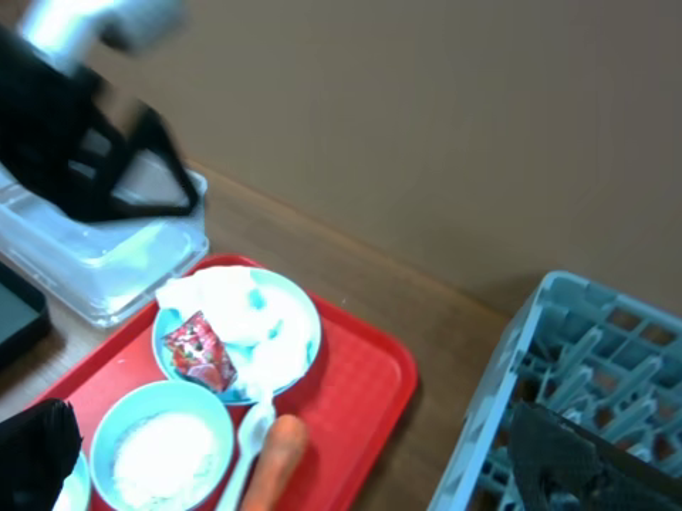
<question>How far is the red tray at x=350, y=396 in front of your fingers, counting only the gripper's forward direction?
A: 0.471 m
B: 0.725 m
C: 0.305 m</question>
<answer>C</answer>
<question>left/right distance from the fingertips to the red tray at x=350, y=396
A: right by 0.060 m
B: left by 0.060 m</question>
<answer>A</answer>
<question>The carrot at x=287, y=435 is the target. How far do I shift sideways and vertically to align?
A: left by 0.004 m, down by 0.246 m
B: left by 0.004 m, up by 0.246 m</question>
<answer>A</answer>
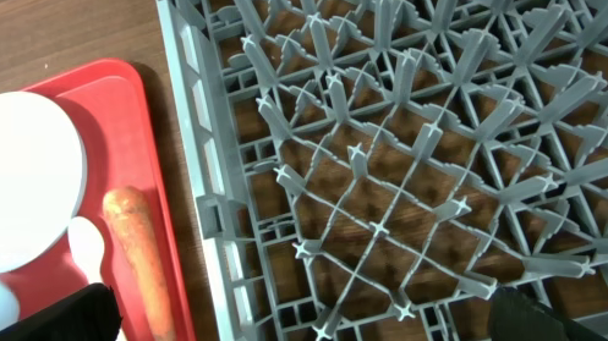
<question>How far is the carrot at x=126, y=208 in front of your fingers, counting only the gripper's forward direction?
A: 0.082 m
B: 0.135 m
C: 0.368 m
D: 0.223 m</question>
<answer>D</answer>
<question>left/right distance from the fingertips to the red tray at x=97, y=92
A: left by 0.217 m
B: right by 0.217 m</question>
<answer>A</answer>
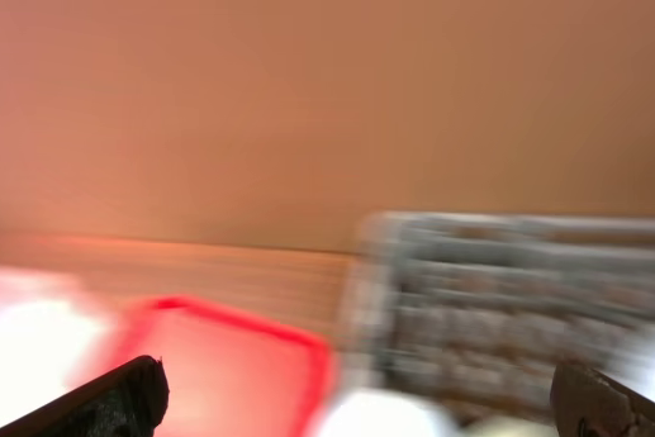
<question>How far is the red tray at x=247, y=366 in front of your fingers, counting only the gripper's forward direction?
A: 0.663 m
B: 0.306 m</question>
<answer>B</answer>
<question>left/right distance from the fingertips to the red tray at x=247, y=366
A: left by 0.134 m
B: right by 0.134 m</question>
<answer>A</answer>
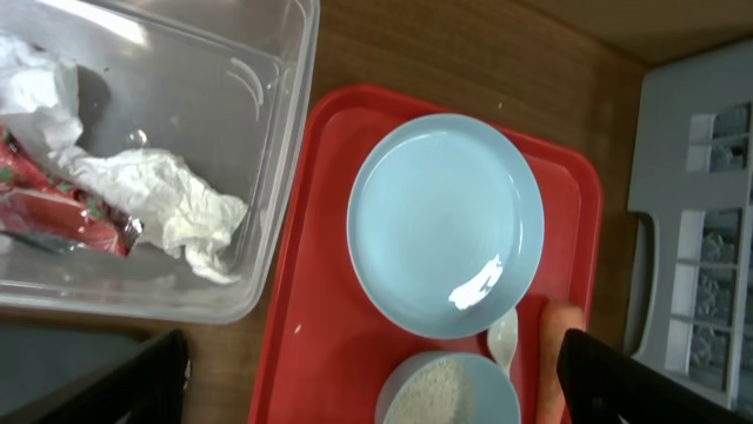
<question>How far is the red tray at x=335, y=348 in front of your fingers, counting only the gripper's forward direction?
A: 0.367 m
B: 0.238 m
C: 0.154 m
D: 0.100 m</question>
<answer>C</answer>
<question>left/right distance from the fingertips to the carrot at x=562, y=317
A: left by 0.165 m
B: right by 0.165 m</question>
<answer>B</answer>
